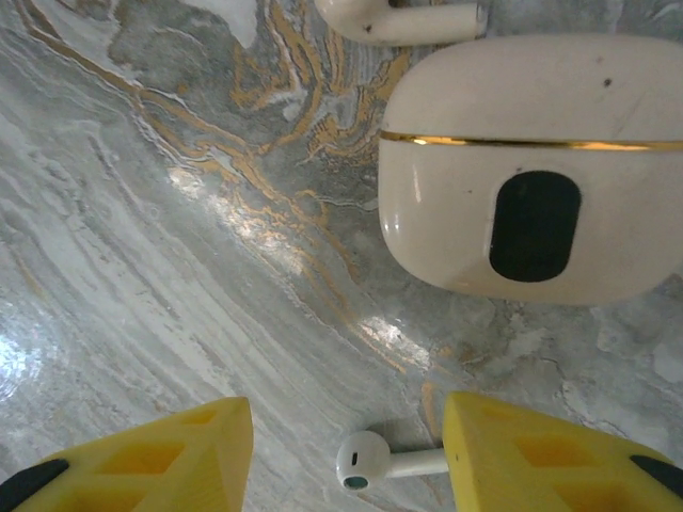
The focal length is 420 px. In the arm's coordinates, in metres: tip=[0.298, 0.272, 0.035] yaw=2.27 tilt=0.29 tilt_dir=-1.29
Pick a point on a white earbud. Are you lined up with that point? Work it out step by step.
White earbud: pixel (368, 461)
Going straight down, the gripper lands at: (367, 363)
Offset right in the picture: about 0.002 m
Offset up in the picture: about -0.026 m
Picture right, in the arm's axes = (cos(yaw), sin(yaw)) = (cos(2.27), sin(2.27)) = (-0.644, 0.765)
Picture up, in the arm's axes = (-sin(yaw), cos(yaw)) = (-0.765, -0.644)
Move = offset right * picture right + offset up * picture up = 0.002 * (-0.644, 0.765) + (-0.026) * (-0.765, -0.644) = (0.019, 0.018) m
New position = tip + move = (0.298, 0.272) + (0.019, 0.018) = (0.317, 0.290) m
Distance to move = sqrt(0.019^2 + 0.018^2) = 0.026 m
Lined up (within 0.02 m)? 0.026 >= 0.02, so no
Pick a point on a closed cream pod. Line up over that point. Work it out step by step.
Closed cream pod: pixel (534, 171)
Going straight down, the gripper lands at: (367, 363)
Offset right in the picture: about 0.031 m
Offset up in the picture: about 0.055 m
Picture right, in the arm's axes = (cos(yaw), sin(yaw)) = (cos(2.27), sin(2.27)) = (-0.644, 0.765)
Picture up, in the arm's axes = (-sin(yaw), cos(yaw)) = (-0.765, -0.644)
Move = offset right * picture right + offset up * picture up = 0.031 * (-0.644, 0.765) + 0.055 * (-0.765, -0.644) = (-0.062, -0.012) m
New position = tip + move = (0.298, 0.272) + (-0.062, -0.012) = (0.236, 0.260) m
Distance to move = sqrt((-0.062)^2 + (-0.012)^2) = 0.063 m
Lined up already (within 0.02 m)? 0.063 >= 0.02, so no
